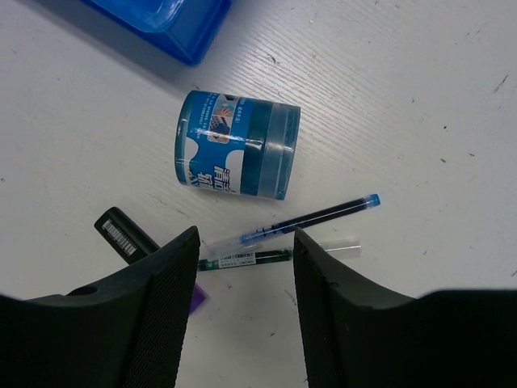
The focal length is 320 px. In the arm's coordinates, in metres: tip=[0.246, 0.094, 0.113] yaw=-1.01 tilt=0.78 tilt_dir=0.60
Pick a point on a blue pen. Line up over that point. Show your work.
Blue pen: pixel (243, 242)
Spot straight below the gripper: (255, 206)
Offset right in the picture ~ -0.010 m
Offset up in the picture ~ -0.031 m
Picture right, in the arm's axes = (cos(yaw), sin(yaw)) = (cos(-1.01), sin(-1.01)) = (0.532, -0.847)
Picture up, in the arm's axes = (-sin(yaw), cos(yaw)) = (0.847, 0.532)
Move = offset right * picture right + offset up * picture up = -0.010 * (0.532, -0.847) + (-0.031) * (0.847, 0.532) = (-0.032, -0.008) m
New position = tip + move = (0.246, 0.094) + (-0.032, -0.008) = (0.214, 0.086) m
Distance to move = sqrt((-0.032)**2 + (-0.008)**2) = 0.033 m
Lined up to begin with (within 0.02 m)? 0.033 >= 0.02, so no
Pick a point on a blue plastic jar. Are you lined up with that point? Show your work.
Blue plastic jar: pixel (236, 141)
Spot straight below the gripper: (255, 206)
Offset right in the picture ~ -0.008 m
Offset up in the picture ~ 0.045 m
Picture right, in the arm's axes = (cos(yaw), sin(yaw)) = (cos(-1.01), sin(-1.01)) = (0.532, -0.847)
Picture up, in the arm's axes = (-sin(yaw), cos(yaw)) = (0.847, 0.532)
Move = offset right * picture right + offset up * picture up = -0.008 * (0.532, -0.847) + 0.045 * (0.847, 0.532) = (0.034, 0.031) m
New position = tip + move = (0.246, 0.094) + (0.034, 0.031) = (0.280, 0.125) m
Distance to move = sqrt(0.034**2 + 0.031**2) = 0.046 m
Lined up (within 0.02 m)? 0.046 >= 0.02, so no
